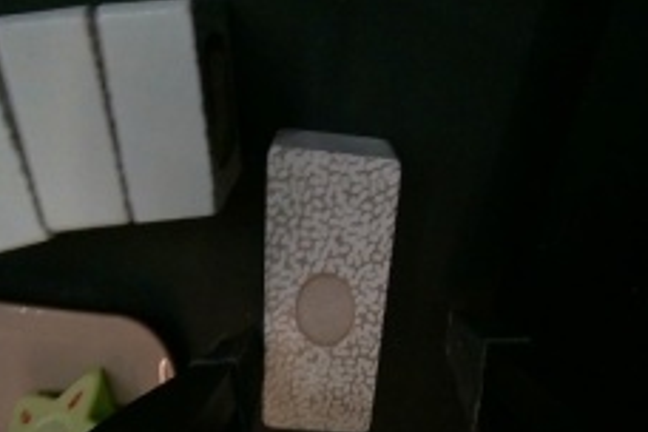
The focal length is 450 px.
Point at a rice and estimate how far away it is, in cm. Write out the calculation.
Location: (331, 322)
Edge pixels: (268, 281), (385, 284)
Span in the image = sqrt((385 - 268)**2 + (284 - 281)**2) = 117 px
Real span ~ 3.5 cm
Depth = focal length * real span / span in the image = 450 * 3.5 / 117 = 13.5 cm
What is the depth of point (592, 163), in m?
0.132
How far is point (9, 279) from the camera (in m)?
0.163
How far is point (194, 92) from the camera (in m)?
0.106
